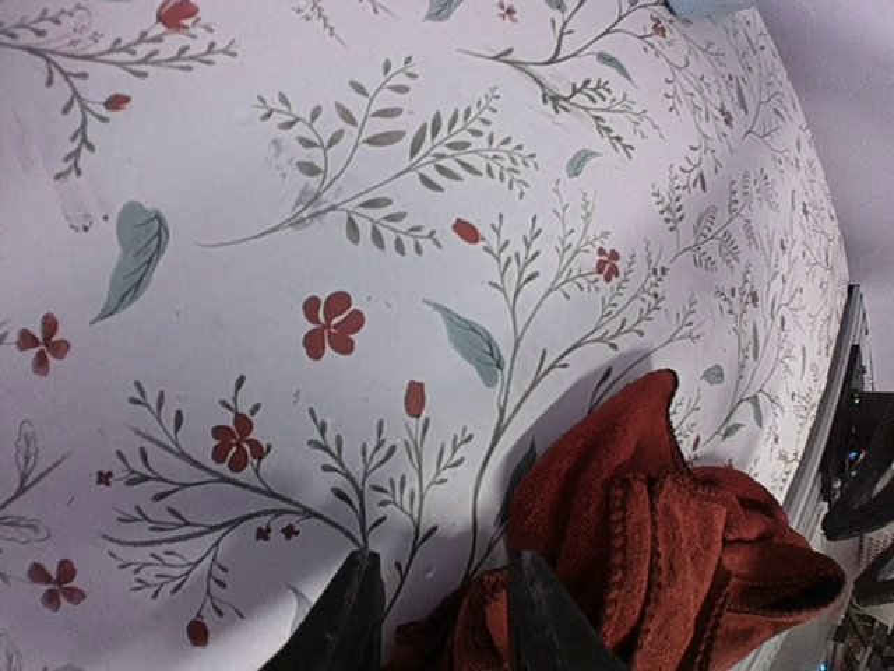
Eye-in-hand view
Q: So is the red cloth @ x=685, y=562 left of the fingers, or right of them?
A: right
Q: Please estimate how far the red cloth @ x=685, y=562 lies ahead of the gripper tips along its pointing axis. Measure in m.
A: 0.018
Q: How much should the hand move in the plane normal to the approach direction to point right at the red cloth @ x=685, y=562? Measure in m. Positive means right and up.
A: 0.075, -0.032
